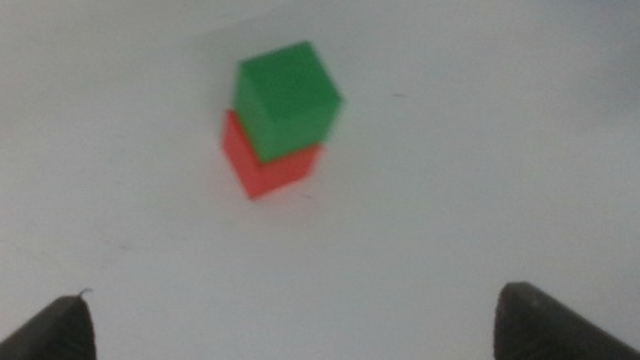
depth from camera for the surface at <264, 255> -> 17.5 inches.
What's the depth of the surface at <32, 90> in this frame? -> 18.6 inches.
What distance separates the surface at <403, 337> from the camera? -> 17.2 inches.
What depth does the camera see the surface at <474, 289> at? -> 18.1 inches.
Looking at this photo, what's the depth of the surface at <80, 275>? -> 16.4 inches.
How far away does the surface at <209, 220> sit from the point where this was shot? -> 17.7 inches.
